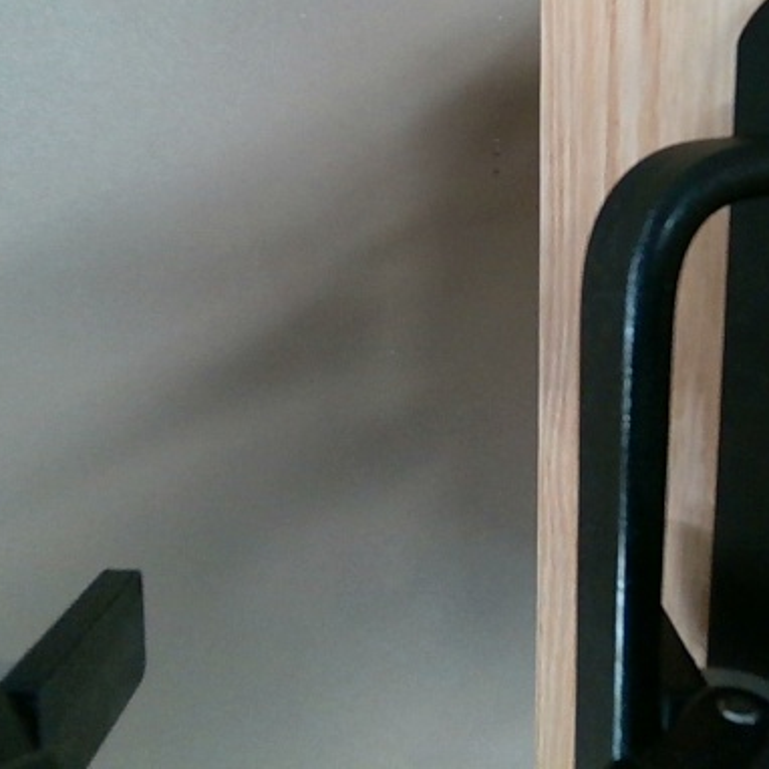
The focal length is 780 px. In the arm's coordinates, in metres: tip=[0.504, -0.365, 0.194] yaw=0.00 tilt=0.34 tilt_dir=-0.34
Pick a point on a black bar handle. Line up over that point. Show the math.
Black bar handle: pixel (631, 470)
Going straight down, the gripper lands at: (253, 308)
Gap right in the image ≈ 0.017 m
Gap up in the image ≈ 0.048 m, ignoring height (the point only appears below the landing spot because of the viewpoint)
Image right, in the arm's axes = (cos(yaw), sin(yaw)) = (cos(0.00), sin(0.00)) = (1.000, 0.000)
Image up, in the arm's axes = (-sin(yaw), cos(yaw)) = (0.000, 1.000)
Move = gap right × image right + gap up × image up = 0.017 × (1.000, 0.000) + 0.048 × (0.000, 1.000) = (0.017, 0.048) m
Target = tip + move = (0.504, -0.365) + (0.017, 0.048) = (0.521, -0.317) m
Length of the move = √(0.017² + 0.048²) = 0.051 m
Already lined up (within 0.02 m)? 0.051 ≥ 0.02, so no
